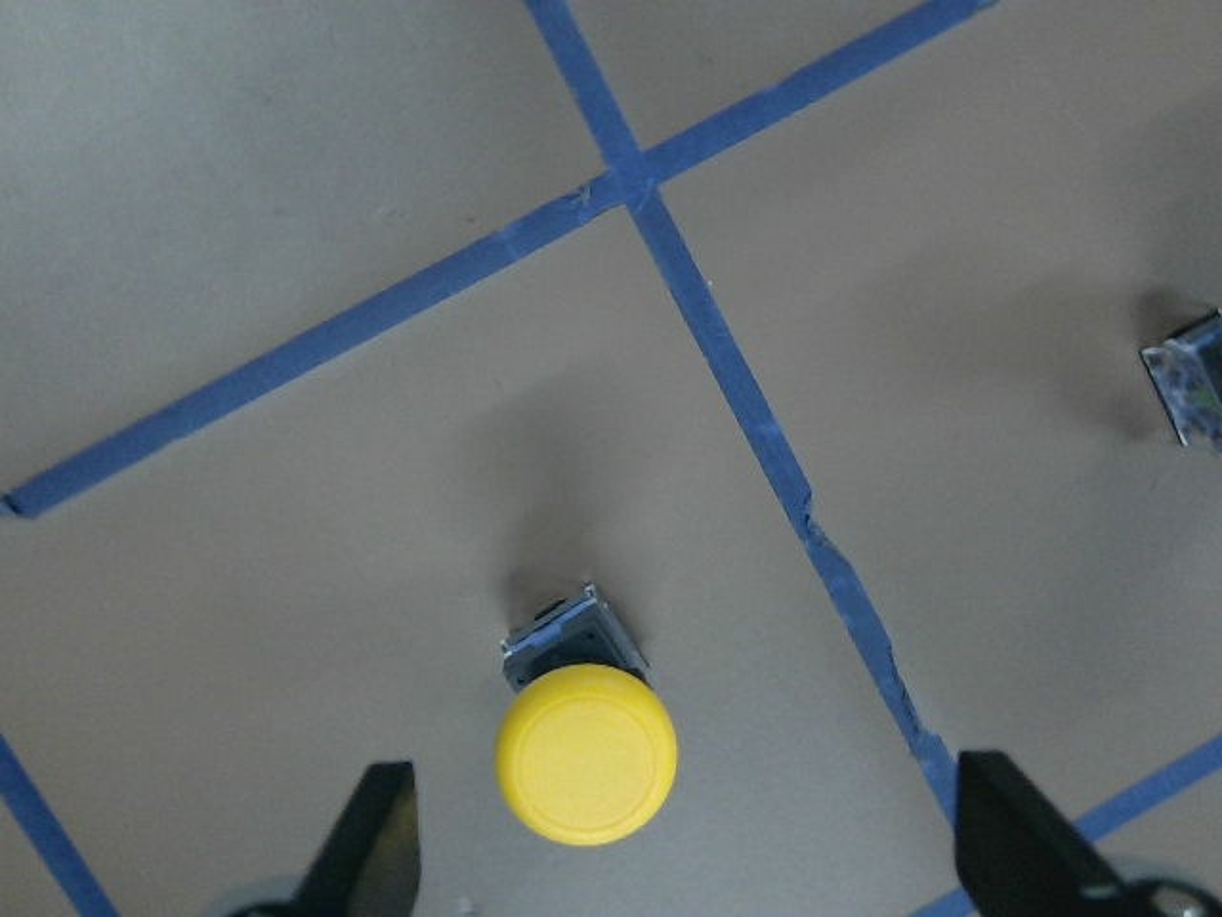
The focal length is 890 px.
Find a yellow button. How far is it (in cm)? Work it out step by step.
Location: (587, 746)
Endpoints: (587, 665), (587, 845)
Size in pixels = 845 - 665 = 180 px
Physical size ≈ 3.7 cm
Distance = focal length * physical size / size in pixels = 890 * 3.7 / 180 = 18.3 cm
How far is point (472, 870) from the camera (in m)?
0.26
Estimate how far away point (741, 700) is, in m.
0.26
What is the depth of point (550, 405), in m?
0.25
